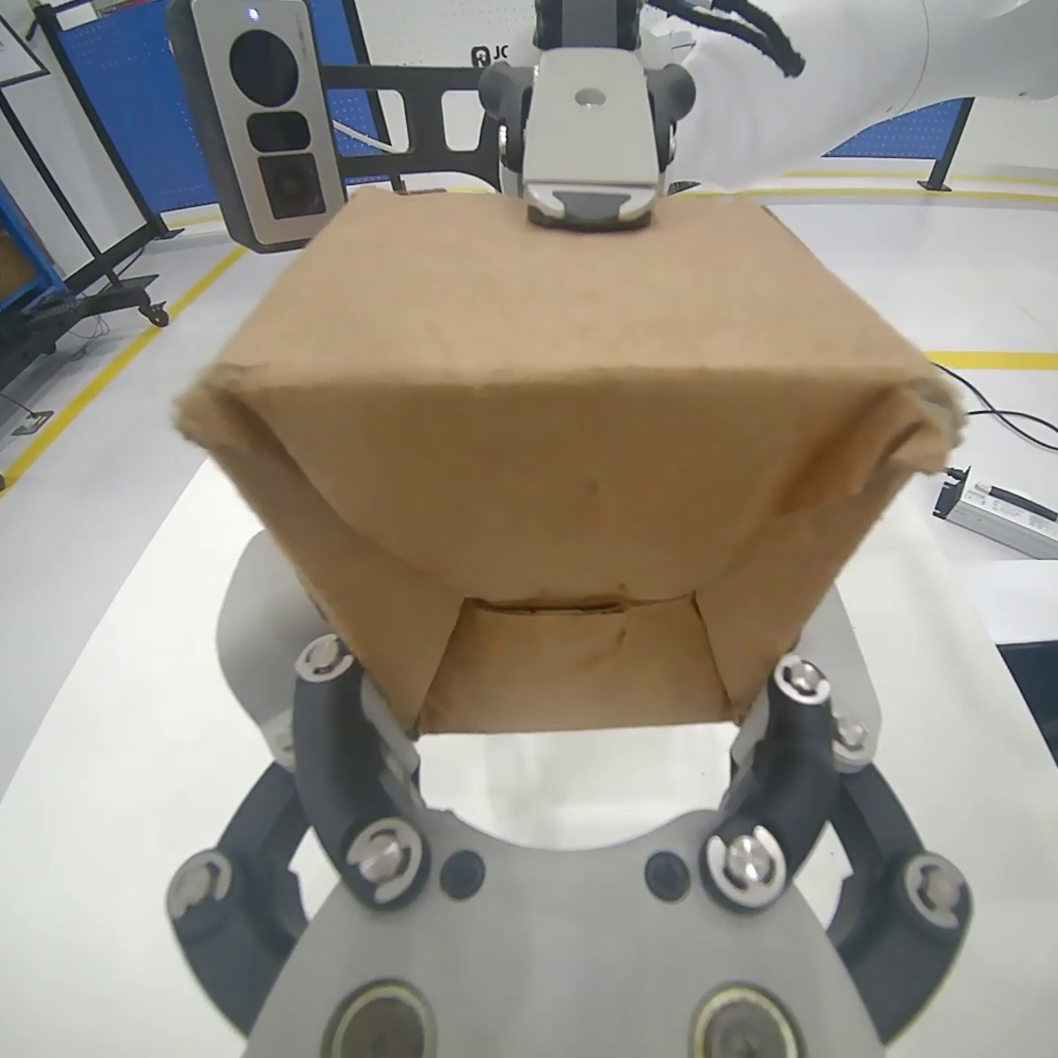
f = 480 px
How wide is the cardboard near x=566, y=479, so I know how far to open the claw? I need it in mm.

99 mm

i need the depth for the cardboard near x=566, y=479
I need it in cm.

5.5 cm

